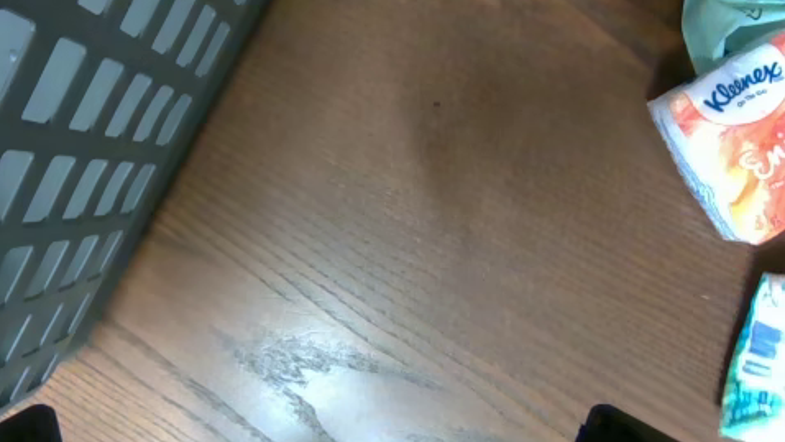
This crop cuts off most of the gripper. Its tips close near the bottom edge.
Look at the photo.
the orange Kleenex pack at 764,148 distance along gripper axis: 135 millimetres
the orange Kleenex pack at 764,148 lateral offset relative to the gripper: 179 millimetres right
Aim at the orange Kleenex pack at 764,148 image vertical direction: Up
